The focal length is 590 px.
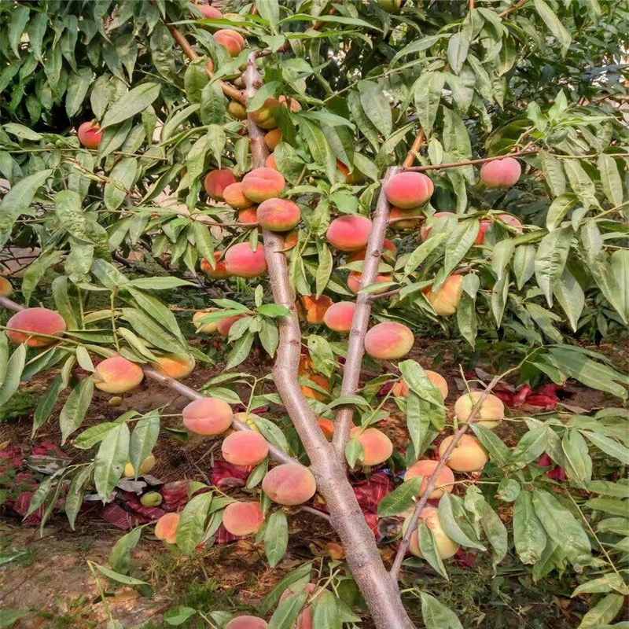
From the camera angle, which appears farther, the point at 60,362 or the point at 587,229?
the point at 60,362

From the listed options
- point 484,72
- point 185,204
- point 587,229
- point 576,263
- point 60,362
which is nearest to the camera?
point 587,229

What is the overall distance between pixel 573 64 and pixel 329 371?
5.54 feet

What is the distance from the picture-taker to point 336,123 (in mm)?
1047

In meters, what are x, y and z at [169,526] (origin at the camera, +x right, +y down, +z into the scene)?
(-0.28, 0.41, 1.13)

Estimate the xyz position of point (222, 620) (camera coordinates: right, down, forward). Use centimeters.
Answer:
(-16, 54, 103)

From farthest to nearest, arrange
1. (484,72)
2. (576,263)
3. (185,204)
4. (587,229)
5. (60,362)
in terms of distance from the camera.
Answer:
(60,362) → (185,204) → (484,72) → (576,263) → (587,229)

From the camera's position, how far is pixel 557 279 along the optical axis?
815 mm

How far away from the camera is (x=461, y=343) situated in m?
2.81

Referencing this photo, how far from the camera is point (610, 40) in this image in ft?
7.26

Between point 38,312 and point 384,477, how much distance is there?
120cm

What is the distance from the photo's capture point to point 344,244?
1.12 m

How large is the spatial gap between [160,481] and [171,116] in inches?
52.7

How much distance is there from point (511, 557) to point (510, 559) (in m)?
0.01

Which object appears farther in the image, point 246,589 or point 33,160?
point 246,589

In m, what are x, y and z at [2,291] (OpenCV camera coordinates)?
(-0.62, -0.05, 1.17)

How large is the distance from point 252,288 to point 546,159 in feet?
7.46

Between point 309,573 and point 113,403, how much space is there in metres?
1.22

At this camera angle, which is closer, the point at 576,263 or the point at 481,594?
the point at 576,263

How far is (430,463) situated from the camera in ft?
3.36

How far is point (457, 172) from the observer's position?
1.17 metres

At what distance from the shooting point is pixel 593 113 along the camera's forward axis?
4.10 ft

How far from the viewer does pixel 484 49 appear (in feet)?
4.29
